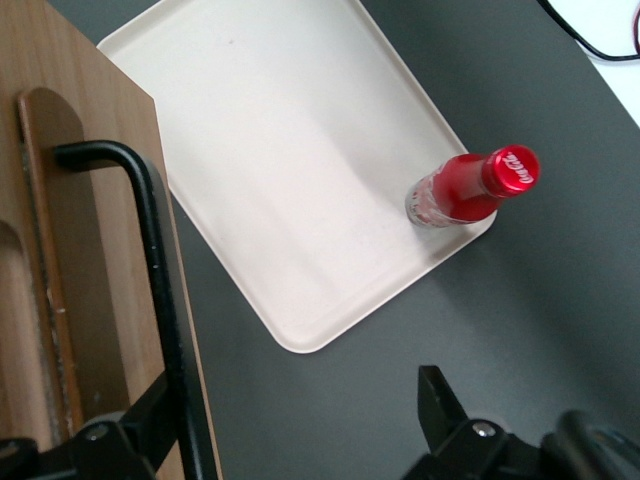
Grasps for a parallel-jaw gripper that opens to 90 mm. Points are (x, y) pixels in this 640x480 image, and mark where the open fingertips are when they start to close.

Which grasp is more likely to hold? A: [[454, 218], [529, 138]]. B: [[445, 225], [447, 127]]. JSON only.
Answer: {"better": "A", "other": "slips"}

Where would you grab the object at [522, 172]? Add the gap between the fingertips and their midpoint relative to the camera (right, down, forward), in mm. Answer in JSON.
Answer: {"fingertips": [[478, 140], [504, 215]], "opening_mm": 51, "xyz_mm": [107, -40, 245]}

